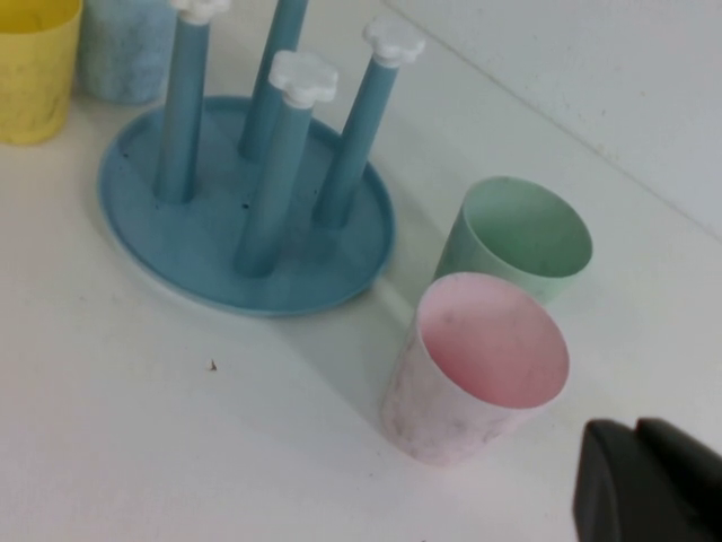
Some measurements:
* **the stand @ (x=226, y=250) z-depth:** 41.3 centimetres
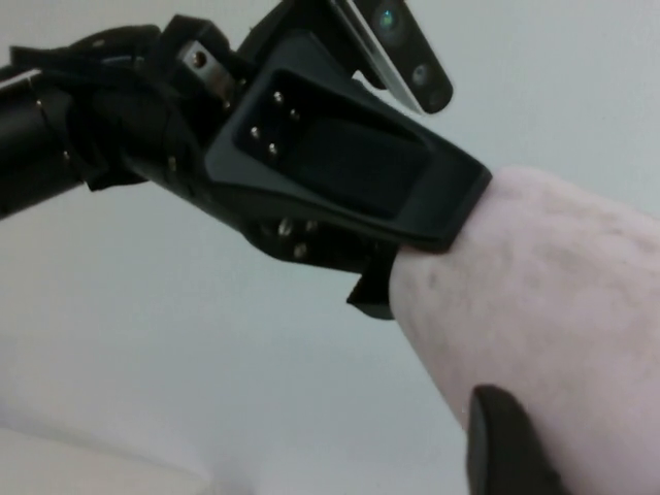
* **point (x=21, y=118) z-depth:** 26.6 centimetres
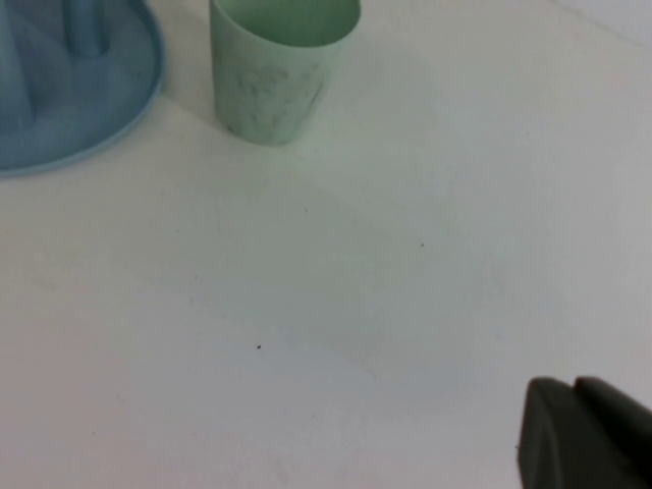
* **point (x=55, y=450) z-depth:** 25.9 centimetres
